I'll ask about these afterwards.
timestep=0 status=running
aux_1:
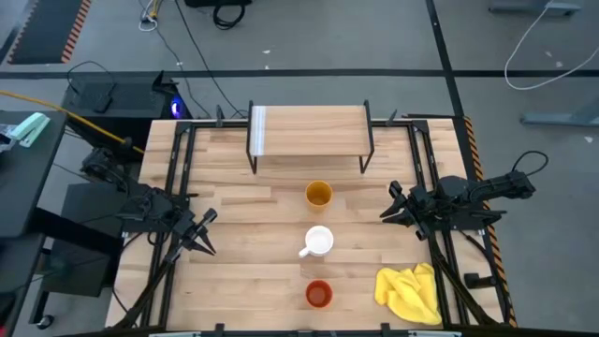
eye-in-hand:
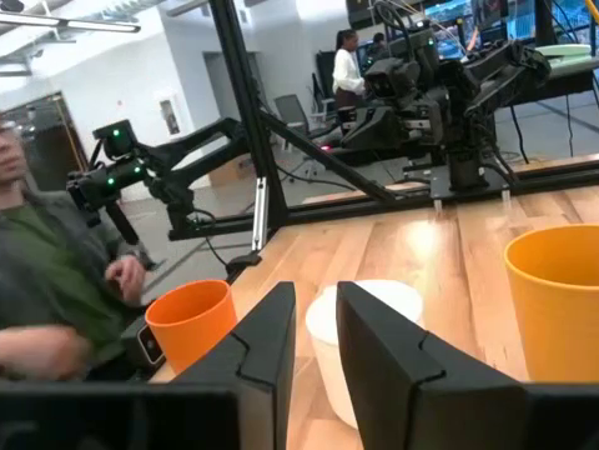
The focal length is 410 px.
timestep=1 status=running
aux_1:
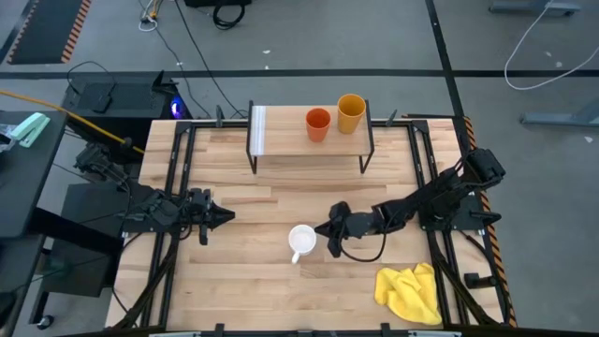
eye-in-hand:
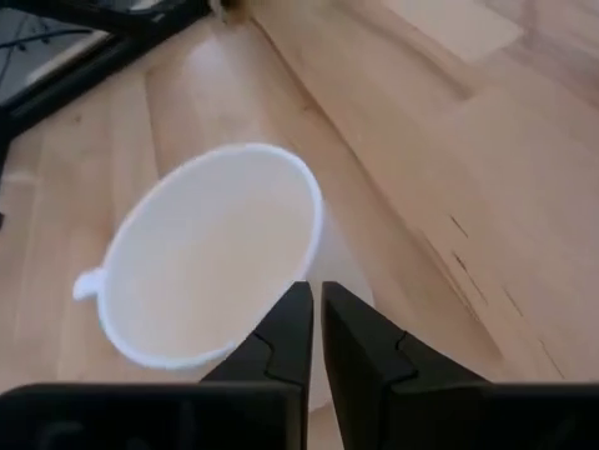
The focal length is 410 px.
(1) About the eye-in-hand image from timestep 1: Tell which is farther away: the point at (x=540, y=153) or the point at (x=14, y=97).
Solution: The more distant is the point at (x=14, y=97).
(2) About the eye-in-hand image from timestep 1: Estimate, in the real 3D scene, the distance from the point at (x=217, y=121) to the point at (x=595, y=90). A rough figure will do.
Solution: Somewhere around 10 inches.
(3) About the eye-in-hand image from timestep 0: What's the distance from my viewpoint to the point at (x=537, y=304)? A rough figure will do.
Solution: The camera is 9 inches from the point at (x=537, y=304).
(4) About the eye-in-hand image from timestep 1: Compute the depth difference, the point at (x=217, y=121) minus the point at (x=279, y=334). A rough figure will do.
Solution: Estimated 10 inches.
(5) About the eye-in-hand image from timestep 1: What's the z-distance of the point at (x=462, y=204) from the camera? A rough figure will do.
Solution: 8 inches.
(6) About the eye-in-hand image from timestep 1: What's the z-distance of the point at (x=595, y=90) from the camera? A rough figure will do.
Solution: Around 9 inches.
